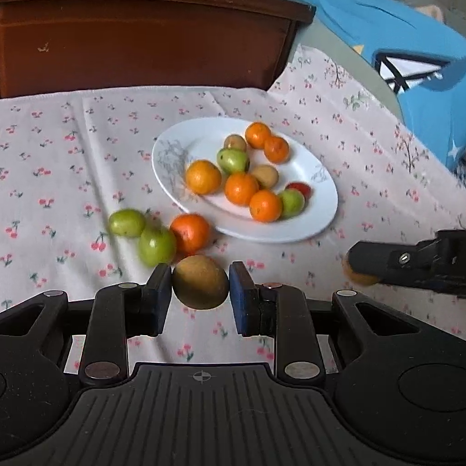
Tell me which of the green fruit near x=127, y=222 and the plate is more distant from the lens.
the plate
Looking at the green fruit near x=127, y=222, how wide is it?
3.1 centimeters
